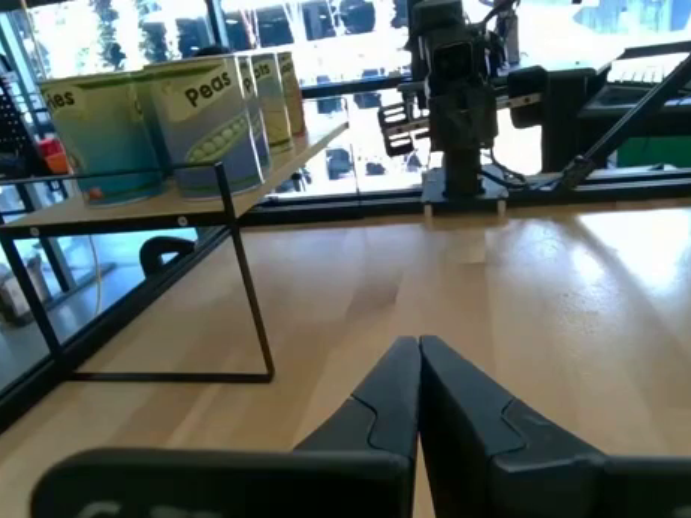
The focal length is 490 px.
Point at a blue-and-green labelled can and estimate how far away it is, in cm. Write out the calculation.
Location: (93, 105)
Edge pixels: (84, 76), (124, 202)
Size in pixels = sqrt((124 - 84)^2 + (202 - 76)^2) = 132 px
Actual size: about 9.5 cm
Depth = focal length * actual size / size in pixels = 490 * 9.5 / 132 = 35.3 cm
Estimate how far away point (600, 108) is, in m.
1.00
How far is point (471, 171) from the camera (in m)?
0.71
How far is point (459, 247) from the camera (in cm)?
60.3
